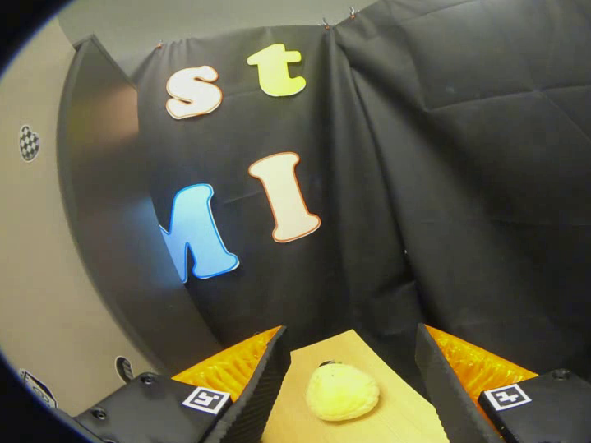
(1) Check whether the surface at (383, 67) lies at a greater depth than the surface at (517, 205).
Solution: Yes.
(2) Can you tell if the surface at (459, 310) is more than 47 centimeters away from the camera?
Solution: Yes.
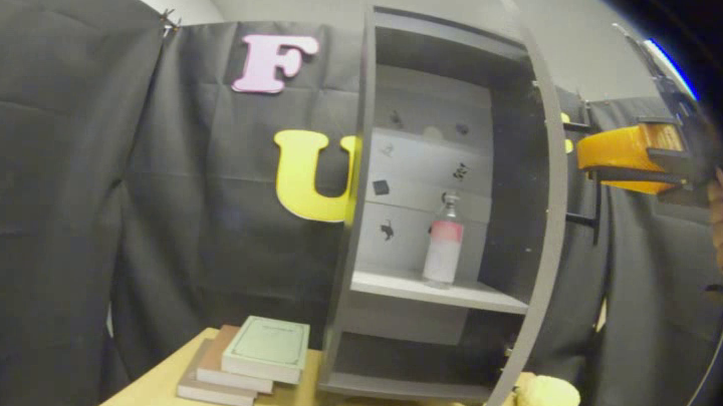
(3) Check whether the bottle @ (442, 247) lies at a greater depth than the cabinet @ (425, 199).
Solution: No.
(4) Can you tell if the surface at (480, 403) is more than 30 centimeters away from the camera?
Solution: Yes.
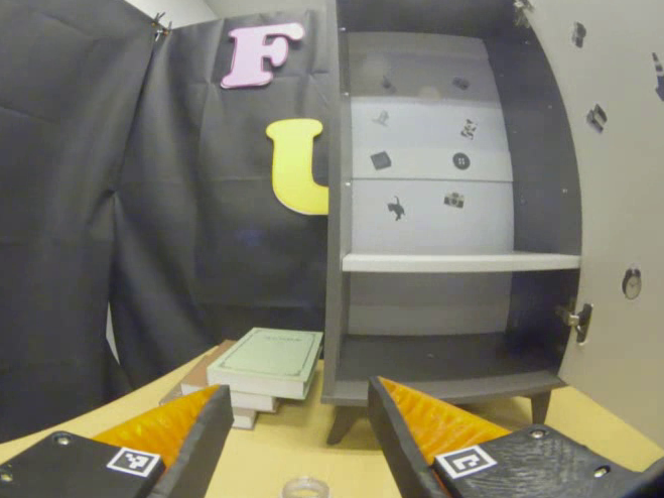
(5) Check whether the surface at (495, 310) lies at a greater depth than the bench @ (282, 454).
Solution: Yes.
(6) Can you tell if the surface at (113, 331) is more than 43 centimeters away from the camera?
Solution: Yes.
